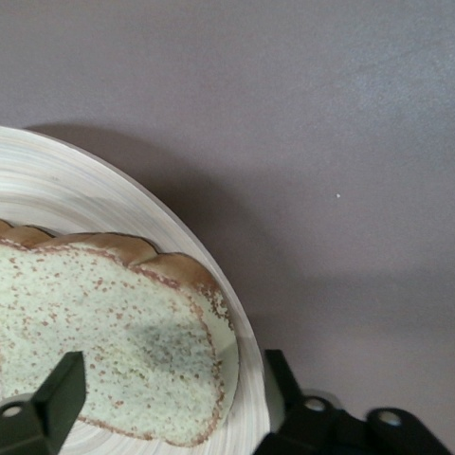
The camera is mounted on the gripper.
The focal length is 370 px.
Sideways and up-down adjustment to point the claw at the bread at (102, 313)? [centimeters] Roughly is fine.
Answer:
left 3 centimetres; up 2 centimetres
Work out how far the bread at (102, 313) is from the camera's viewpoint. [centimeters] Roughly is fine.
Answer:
16 centimetres
